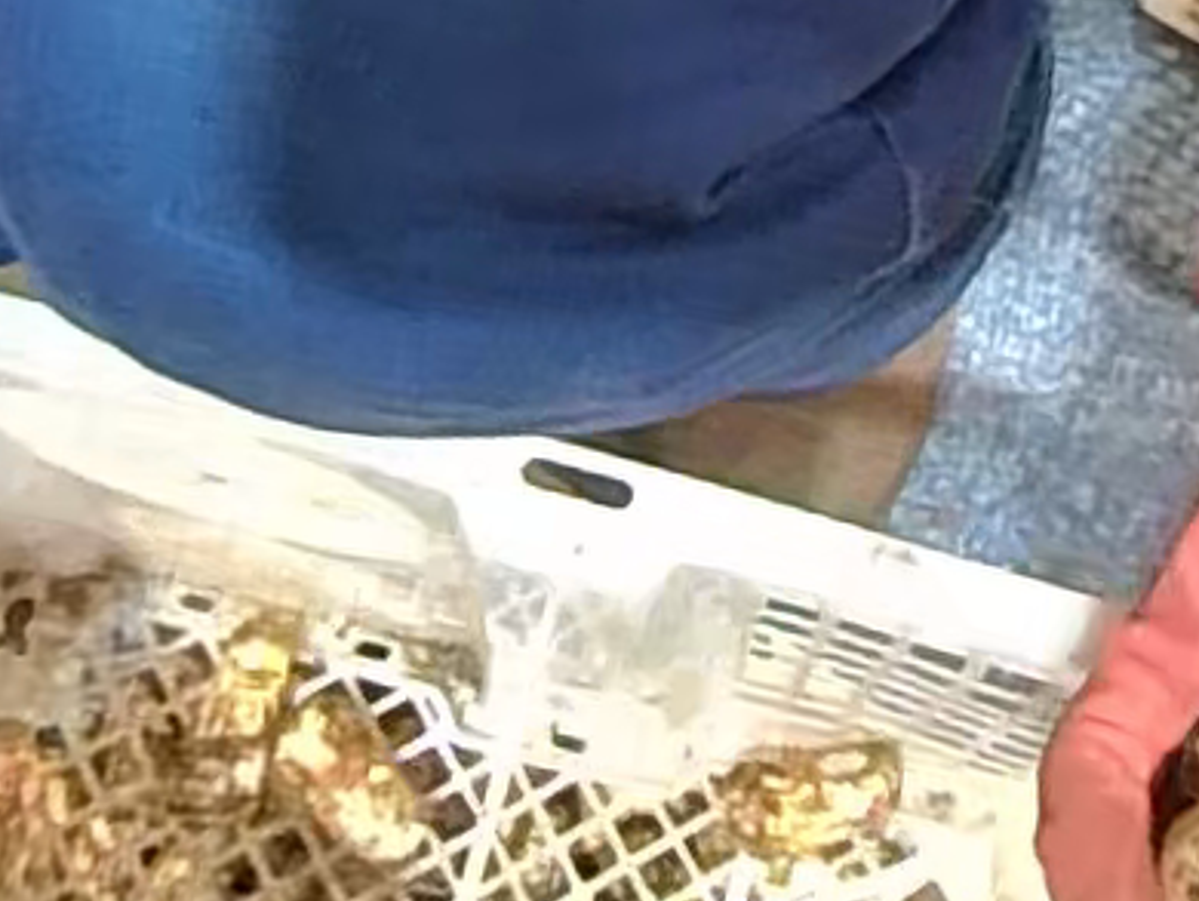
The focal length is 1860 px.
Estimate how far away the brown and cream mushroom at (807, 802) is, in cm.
47.0
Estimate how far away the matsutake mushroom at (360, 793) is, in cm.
46.9
